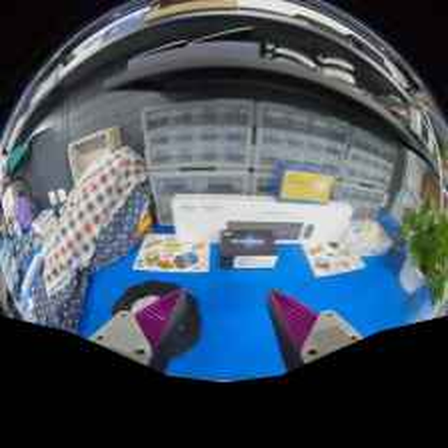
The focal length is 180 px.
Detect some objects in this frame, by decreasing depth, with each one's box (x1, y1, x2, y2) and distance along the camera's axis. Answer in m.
1. wicker basket: [68, 126, 122, 184]; 0.523 m
2. clear plastic drawer cabinet: [332, 182, 388, 222]; 0.490 m
3. clear plastic drawer cabinet: [150, 170, 250, 226]; 0.484 m
4. sticker sheet: [132, 234, 210, 272]; 0.478 m
5. clear plastic drawer cabinet: [250, 172, 276, 196]; 0.469 m
6. white keyboard box: [172, 194, 354, 244]; 0.464 m
7. sticker sheet: [302, 242, 366, 278]; 0.457 m
8. small black box: [220, 230, 278, 268]; 0.428 m
9. yellow and blue box: [274, 162, 334, 204]; 0.398 m
10. clear plastic drawer cabinet: [142, 100, 254, 170]; 0.397 m
11. clear plastic drawer cabinet: [254, 102, 350, 176]; 0.384 m
12. black round mat: [112, 280, 202, 358]; 0.315 m

